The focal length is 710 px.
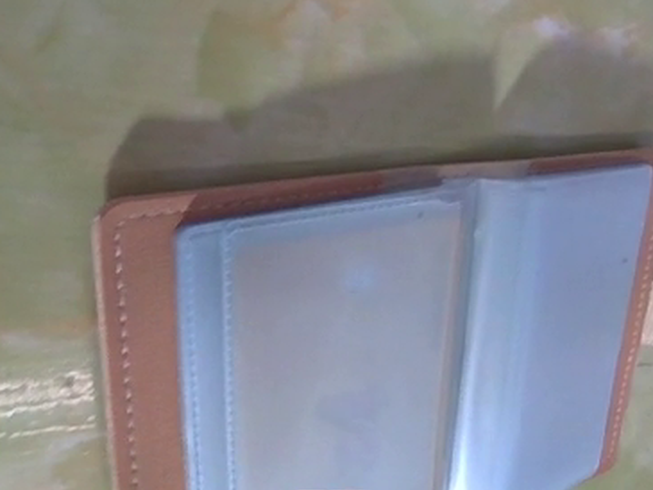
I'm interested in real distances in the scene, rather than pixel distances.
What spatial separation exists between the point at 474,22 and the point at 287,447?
9.8 cm

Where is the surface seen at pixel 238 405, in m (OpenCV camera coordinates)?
(-0.017, 0.030, 0.133)

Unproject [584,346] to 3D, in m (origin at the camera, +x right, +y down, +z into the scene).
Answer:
(0.069, 0.027, 0.187)

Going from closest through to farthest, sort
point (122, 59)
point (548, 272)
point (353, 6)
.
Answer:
point (122, 59) < point (353, 6) < point (548, 272)

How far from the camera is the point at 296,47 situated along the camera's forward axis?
130 millimetres

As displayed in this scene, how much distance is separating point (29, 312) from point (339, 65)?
72mm

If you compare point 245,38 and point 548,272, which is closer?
point 245,38

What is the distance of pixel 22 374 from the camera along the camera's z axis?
0.117 meters

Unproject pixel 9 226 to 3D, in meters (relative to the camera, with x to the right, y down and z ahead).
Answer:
(-0.050, -0.003, 0.110)

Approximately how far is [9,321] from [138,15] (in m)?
0.054

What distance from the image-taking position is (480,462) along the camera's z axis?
0.574 feet

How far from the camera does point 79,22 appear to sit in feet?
0.353

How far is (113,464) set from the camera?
0.418 ft

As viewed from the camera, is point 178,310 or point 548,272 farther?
point 548,272

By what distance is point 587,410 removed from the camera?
19.7 centimetres

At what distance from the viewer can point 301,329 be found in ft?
0.439

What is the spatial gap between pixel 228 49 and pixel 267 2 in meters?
0.011

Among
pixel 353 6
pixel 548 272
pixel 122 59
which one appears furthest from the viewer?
pixel 548 272

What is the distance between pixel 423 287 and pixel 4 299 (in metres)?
0.080

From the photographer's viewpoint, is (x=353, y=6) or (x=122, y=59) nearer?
(x=122, y=59)

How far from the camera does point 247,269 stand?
12.6 cm

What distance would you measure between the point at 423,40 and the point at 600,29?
0.057 m

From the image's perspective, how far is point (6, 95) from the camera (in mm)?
105
